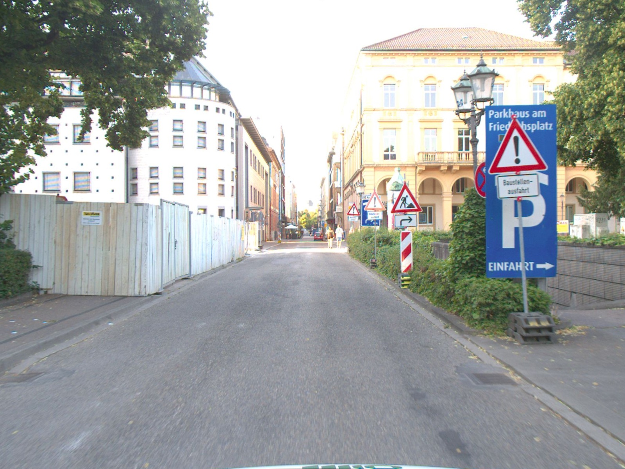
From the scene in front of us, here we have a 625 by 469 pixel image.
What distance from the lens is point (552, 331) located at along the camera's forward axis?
840cm

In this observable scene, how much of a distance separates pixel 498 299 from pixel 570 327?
3.53 ft

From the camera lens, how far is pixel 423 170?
5943cm

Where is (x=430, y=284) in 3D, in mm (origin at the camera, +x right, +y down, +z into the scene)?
(2573, 1050, 13776)

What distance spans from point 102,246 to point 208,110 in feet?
129

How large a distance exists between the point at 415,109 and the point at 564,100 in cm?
3781

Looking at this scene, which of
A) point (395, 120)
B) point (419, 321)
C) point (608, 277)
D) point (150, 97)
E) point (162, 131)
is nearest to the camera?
point (419, 321)

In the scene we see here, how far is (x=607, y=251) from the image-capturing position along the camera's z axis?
50.2 ft

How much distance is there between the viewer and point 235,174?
50.0 m

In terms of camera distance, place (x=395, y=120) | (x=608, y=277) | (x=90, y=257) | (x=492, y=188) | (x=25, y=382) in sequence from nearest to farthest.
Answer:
1. (x=25, y=382)
2. (x=492, y=188)
3. (x=90, y=257)
4. (x=608, y=277)
5. (x=395, y=120)

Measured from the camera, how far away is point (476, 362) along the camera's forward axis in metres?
7.53

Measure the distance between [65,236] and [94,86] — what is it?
4.59 m

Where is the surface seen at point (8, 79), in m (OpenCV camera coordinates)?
(-7.02, -3.41, 14.63)

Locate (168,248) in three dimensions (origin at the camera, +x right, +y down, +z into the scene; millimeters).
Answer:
(-3813, 352, 16802)

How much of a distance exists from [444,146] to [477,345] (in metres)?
52.9

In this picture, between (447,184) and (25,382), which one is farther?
(447,184)

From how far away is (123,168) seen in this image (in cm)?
5045

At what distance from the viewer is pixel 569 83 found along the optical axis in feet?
73.8

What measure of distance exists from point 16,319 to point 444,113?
53.5m

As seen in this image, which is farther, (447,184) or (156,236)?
(447,184)

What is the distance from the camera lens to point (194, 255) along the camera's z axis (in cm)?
2086

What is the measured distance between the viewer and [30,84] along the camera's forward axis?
15136 mm

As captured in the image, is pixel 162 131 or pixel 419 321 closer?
pixel 419 321
